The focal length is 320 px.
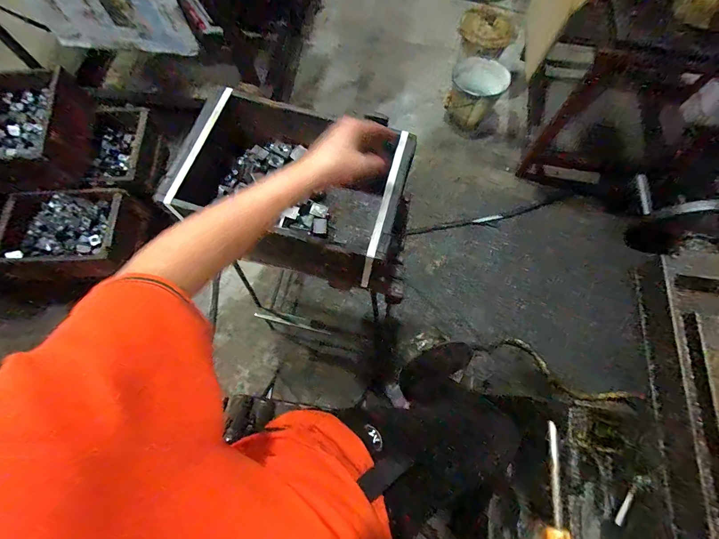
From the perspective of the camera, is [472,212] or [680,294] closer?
[680,294]

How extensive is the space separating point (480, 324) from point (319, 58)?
137.5cm

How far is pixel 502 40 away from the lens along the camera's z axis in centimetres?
151.2

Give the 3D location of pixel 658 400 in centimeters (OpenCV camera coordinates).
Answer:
(38.6, 16.9, 41.7)

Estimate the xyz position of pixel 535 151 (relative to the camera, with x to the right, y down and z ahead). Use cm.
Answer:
(78.5, -52.6, 143.6)

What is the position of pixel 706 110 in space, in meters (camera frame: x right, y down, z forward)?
(1.220, -0.560, 1.135)

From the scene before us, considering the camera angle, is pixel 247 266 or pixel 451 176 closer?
pixel 247 266

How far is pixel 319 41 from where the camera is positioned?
1481 mm

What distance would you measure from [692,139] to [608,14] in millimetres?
545

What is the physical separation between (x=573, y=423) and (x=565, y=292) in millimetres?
931

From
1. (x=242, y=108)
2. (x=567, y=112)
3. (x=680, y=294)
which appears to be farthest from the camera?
(x=567, y=112)

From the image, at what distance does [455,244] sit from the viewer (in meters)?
1.379

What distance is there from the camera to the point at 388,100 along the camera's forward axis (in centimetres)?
161.5

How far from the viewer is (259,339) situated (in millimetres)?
1198

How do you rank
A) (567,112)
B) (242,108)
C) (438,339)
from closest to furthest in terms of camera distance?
(242,108), (438,339), (567,112)

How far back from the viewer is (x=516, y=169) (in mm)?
1485

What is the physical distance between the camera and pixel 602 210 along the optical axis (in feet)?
4.425

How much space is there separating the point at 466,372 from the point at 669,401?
0.651 m

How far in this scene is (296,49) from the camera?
4.647 ft

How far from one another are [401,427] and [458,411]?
0.637 ft

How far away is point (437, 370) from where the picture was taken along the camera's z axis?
1.069m

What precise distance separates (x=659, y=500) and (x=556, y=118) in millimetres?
1413
